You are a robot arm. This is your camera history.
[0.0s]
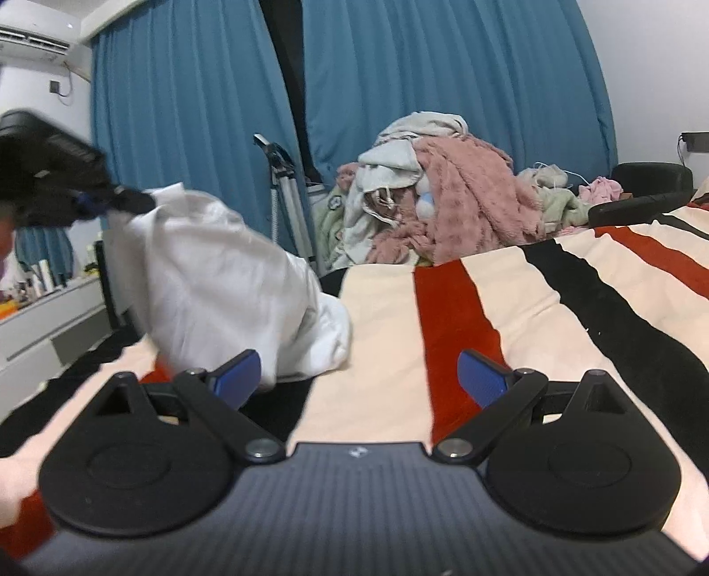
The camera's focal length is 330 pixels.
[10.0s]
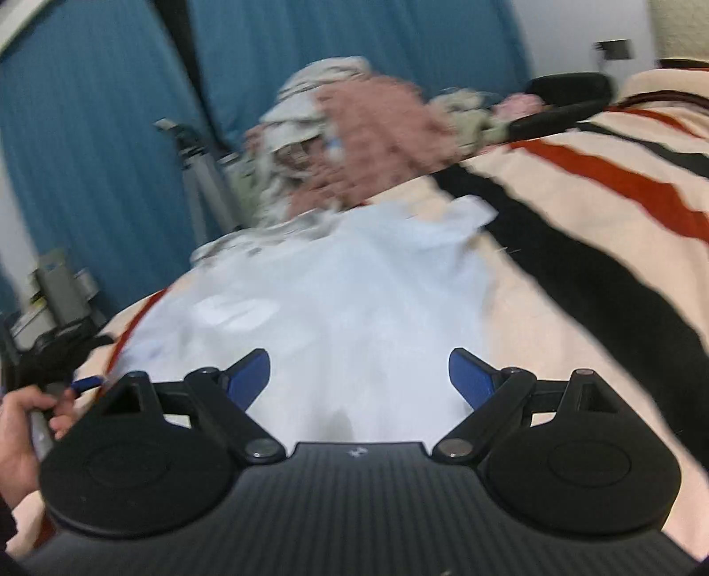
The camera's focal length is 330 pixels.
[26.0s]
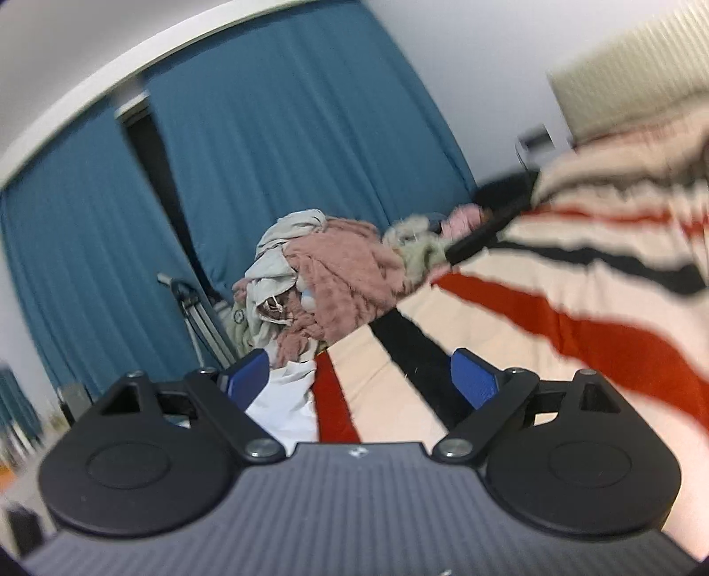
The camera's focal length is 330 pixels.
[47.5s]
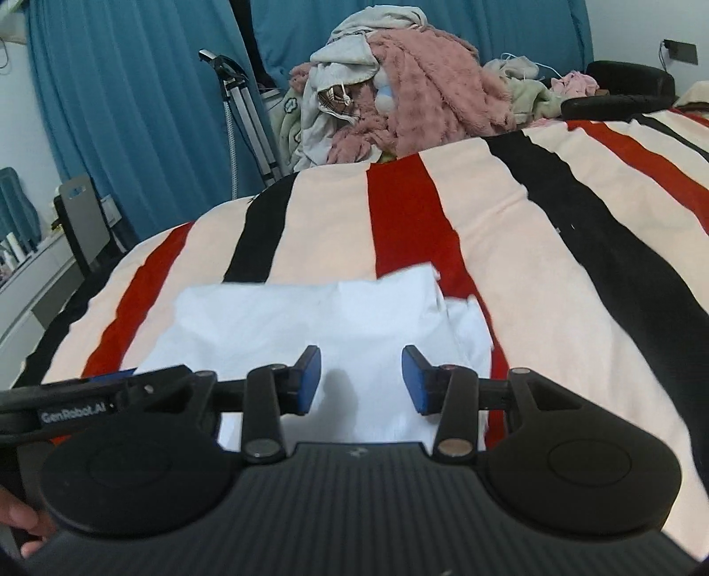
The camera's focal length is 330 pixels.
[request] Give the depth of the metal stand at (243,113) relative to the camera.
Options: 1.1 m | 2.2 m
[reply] 1.1 m
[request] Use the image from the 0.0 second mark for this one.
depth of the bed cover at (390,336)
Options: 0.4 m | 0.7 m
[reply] 0.4 m
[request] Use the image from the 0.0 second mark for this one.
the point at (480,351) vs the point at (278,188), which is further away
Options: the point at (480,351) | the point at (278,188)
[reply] the point at (278,188)
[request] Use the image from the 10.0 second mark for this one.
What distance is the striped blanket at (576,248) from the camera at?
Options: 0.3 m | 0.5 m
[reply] 0.3 m
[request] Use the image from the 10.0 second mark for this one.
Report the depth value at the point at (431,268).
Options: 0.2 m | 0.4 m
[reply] 0.4 m
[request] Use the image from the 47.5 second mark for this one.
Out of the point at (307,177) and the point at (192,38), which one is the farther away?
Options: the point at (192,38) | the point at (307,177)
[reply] the point at (192,38)
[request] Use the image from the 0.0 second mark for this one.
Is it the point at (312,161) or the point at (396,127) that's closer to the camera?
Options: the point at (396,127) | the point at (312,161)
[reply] the point at (396,127)
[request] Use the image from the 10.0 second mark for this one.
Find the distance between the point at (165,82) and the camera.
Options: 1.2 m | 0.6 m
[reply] 1.2 m
